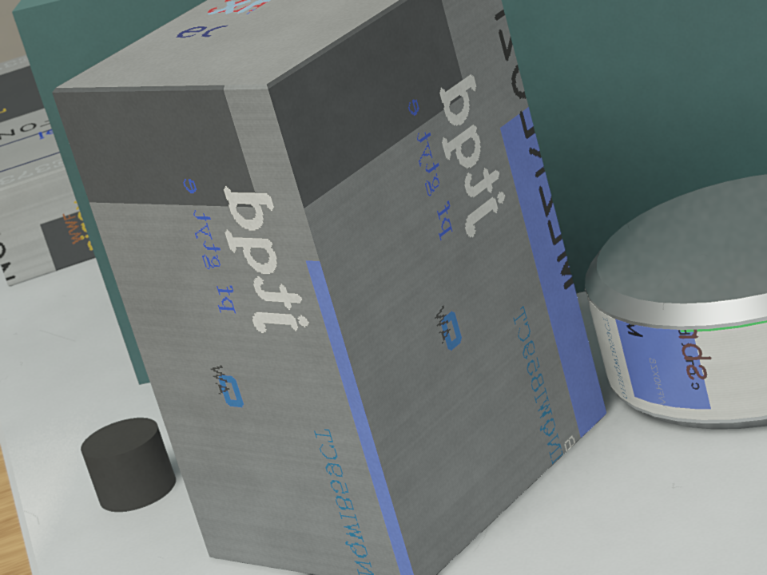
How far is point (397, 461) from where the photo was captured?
522 millimetres

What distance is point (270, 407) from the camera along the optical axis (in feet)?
1.742

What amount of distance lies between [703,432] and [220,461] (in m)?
0.120

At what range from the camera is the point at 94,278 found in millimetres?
781

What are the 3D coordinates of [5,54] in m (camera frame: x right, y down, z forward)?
(-0.208, -0.128, 1.254)

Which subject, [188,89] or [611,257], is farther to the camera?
[611,257]

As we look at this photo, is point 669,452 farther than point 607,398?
No

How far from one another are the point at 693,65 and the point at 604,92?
1.01 inches

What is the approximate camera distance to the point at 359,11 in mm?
516

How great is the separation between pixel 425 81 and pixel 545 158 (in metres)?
0.129

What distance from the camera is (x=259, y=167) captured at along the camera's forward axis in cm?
49.5

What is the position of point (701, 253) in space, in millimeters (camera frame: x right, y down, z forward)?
(80, -9, 577)

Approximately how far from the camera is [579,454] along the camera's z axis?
572mm

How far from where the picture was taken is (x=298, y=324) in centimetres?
51.2

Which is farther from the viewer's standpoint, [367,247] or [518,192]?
[518,192]

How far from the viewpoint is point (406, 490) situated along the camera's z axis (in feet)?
1.721

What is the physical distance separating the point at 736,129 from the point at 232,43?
17.9cm
